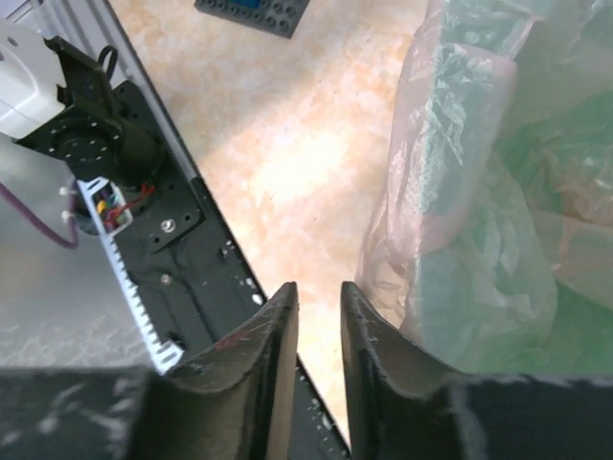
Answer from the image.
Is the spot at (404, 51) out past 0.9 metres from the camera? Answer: no
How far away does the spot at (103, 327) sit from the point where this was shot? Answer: 0.442 metres from the camera.
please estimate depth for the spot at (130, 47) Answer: About 0.507 metres.
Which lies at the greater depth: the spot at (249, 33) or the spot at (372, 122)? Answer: I think the spot at (249, 33).
